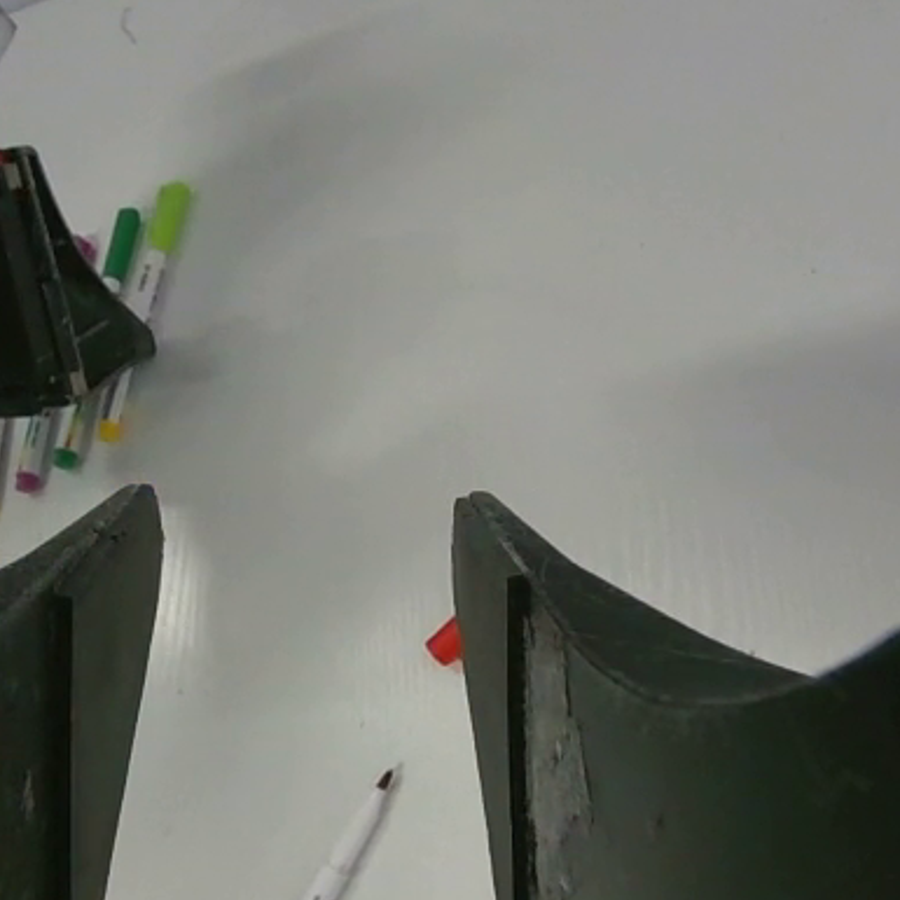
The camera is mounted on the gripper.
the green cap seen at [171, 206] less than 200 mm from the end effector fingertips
nope
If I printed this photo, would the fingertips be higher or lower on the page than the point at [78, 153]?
lower
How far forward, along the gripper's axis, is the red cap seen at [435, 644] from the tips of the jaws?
around 54 mm
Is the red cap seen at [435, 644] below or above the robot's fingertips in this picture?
below
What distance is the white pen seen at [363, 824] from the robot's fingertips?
around 204 mm
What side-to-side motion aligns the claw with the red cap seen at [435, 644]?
right: 35 mm
